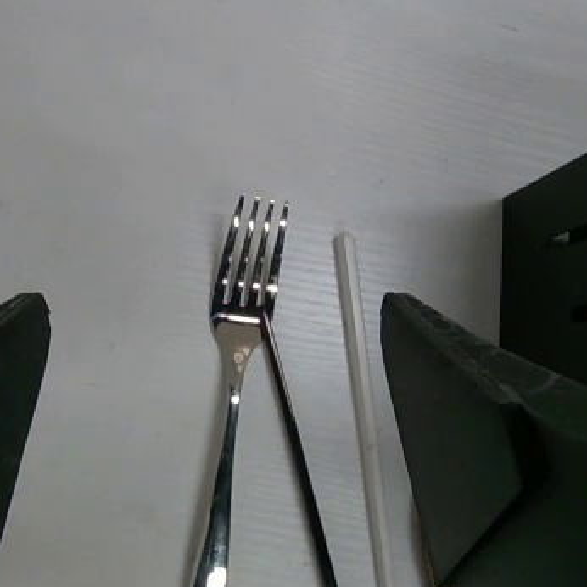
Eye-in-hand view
(1) If the white chopstick at (360, 397) is dragged toward the silver fork at (234, 397), which side of the white chopstick at (360, 397) trails, left or right?
Solution: right
(2) To push the white chopstick at (360, 397) away from the gripper, which side of it should your hand go on, left or right, as seen from the camera?
Solution: left
